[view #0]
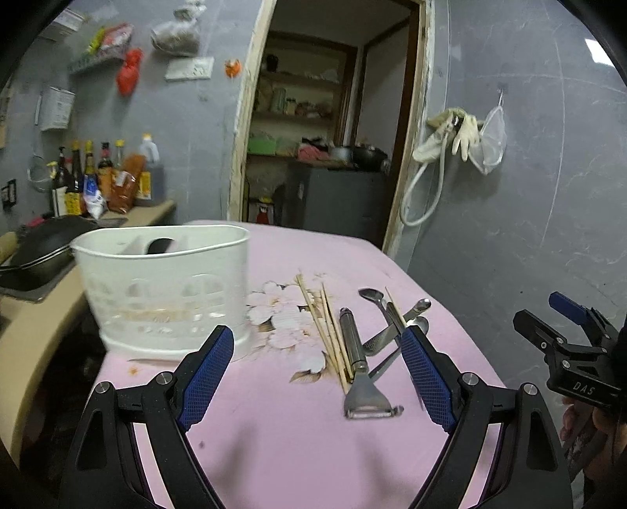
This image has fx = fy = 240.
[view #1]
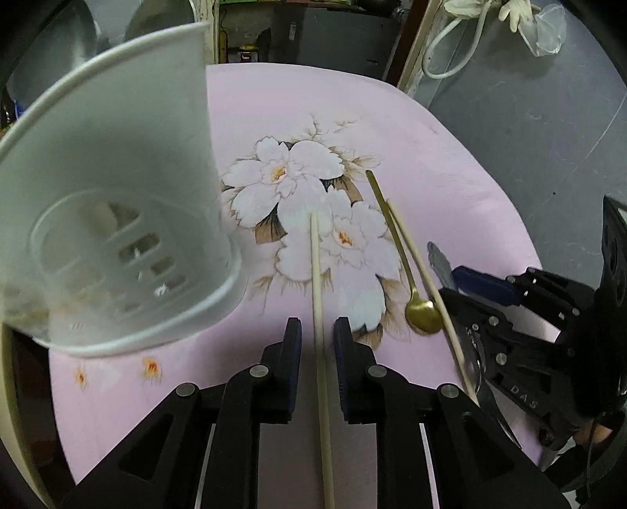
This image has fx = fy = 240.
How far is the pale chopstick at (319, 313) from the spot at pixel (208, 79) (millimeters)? 349 millimetres
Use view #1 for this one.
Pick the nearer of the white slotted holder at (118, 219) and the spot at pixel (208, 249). The white slotted holder at (118, 219)
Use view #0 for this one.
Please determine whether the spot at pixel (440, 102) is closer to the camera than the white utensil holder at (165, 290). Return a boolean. False
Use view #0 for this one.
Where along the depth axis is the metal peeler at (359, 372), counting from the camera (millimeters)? 238 millimetres
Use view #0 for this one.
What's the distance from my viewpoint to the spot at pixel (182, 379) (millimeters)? 68 millimetres
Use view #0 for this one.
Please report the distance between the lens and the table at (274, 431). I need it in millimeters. 165 millimetres
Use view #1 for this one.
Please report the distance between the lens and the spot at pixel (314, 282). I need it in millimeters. 141 millimetres
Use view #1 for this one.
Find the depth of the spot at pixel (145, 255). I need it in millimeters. 63 millimetres
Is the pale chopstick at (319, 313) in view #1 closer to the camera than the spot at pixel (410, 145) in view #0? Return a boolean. True
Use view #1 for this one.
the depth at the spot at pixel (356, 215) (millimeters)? 173 millimetres
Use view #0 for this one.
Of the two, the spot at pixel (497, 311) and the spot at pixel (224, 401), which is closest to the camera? The spot at pixel (224, 401)
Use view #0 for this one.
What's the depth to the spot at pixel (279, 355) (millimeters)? 247 millimetres
